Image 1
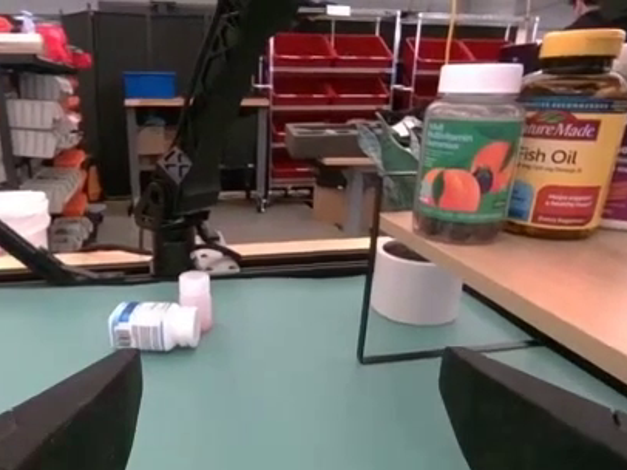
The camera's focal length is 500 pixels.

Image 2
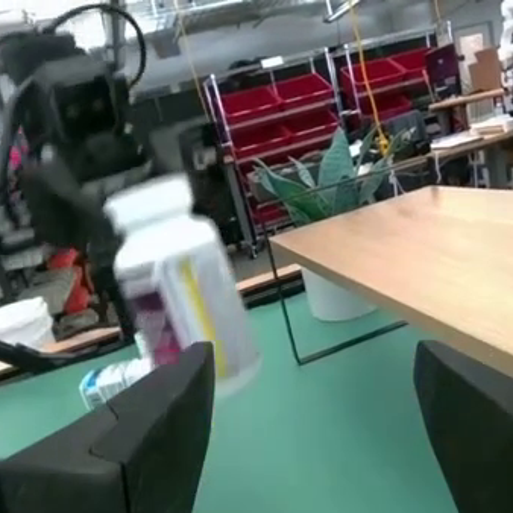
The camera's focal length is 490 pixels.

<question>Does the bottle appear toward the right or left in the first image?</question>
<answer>right</answer>
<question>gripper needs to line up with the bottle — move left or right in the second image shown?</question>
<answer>left</answer>
